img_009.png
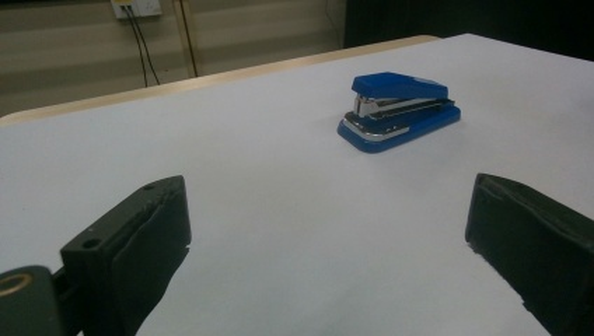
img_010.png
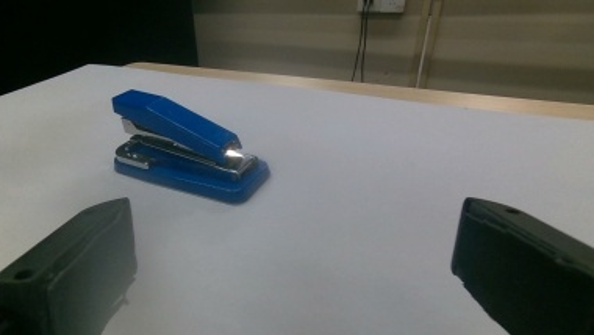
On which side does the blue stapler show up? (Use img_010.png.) Left
